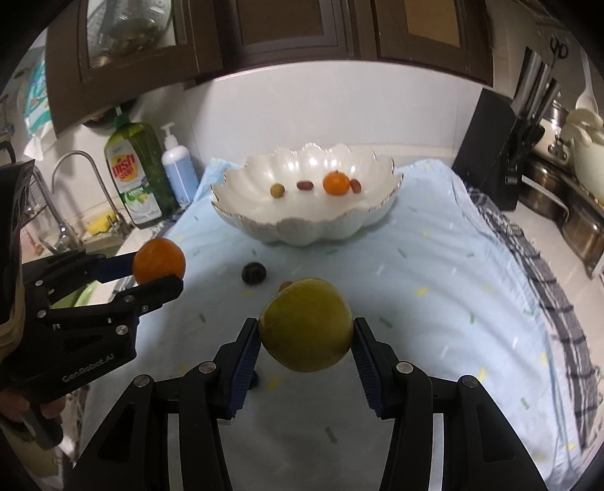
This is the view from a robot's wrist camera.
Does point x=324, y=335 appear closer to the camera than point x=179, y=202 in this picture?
yes
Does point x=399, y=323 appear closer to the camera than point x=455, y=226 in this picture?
yes
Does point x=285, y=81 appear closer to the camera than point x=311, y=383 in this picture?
no
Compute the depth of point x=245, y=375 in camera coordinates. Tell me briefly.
Point x=245, y=375 sits about 3.2 inches away.
